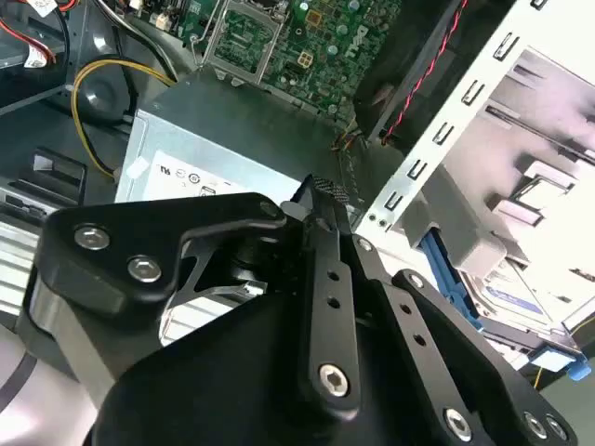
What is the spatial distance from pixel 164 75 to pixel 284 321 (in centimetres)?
28.5

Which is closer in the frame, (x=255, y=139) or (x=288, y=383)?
(x=288, y=383)

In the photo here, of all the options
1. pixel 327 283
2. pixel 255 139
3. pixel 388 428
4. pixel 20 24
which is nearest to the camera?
pixel 388 428

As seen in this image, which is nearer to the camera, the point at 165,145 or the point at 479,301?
the point at 165,145

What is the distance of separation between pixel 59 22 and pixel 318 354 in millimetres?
322

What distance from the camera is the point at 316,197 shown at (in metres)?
0.149

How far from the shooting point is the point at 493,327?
0.912ft

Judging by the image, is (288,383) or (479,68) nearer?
(288,383)

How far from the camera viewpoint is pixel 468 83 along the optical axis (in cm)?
16.8

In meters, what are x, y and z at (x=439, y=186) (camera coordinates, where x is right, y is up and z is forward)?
(0.132, 0.032, 0.338)

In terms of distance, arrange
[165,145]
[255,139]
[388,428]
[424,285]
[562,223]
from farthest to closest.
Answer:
1. [562,223]
2. [255,139]
3. [165,145]
4. [424,285]
5. [388,428]

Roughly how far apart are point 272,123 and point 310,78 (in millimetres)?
75

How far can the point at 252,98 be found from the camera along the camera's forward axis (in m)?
0.293

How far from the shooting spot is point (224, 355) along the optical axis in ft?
0.220

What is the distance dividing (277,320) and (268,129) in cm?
19.5

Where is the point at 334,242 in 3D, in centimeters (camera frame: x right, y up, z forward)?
(1.2, -0.7, 11.5)

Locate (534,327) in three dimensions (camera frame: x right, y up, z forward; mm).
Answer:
(188, -84, 288)

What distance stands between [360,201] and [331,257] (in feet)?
0.418

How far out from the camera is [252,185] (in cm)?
21.9

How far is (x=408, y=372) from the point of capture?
74mm

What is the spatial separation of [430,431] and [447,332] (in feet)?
0.145

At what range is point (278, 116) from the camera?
0.291 metres

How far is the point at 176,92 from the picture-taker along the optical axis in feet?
0.779
